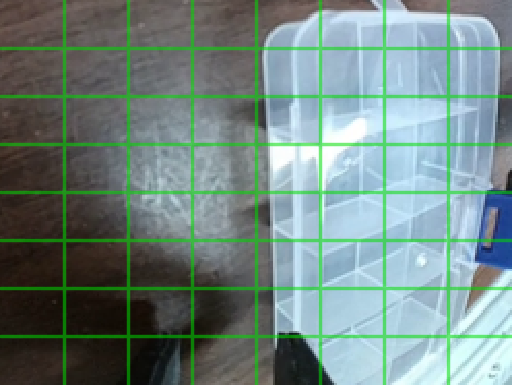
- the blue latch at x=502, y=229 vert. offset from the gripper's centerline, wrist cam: Up: 1.5 centimeters.
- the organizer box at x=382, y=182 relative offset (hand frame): Right: 4.2 centimeters, up: 2.9 centimeters and forward: 3.1 centimeters.
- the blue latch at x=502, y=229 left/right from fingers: Right: 8.4 centimeters.
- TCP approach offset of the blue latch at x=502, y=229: 2.4 centimeters.
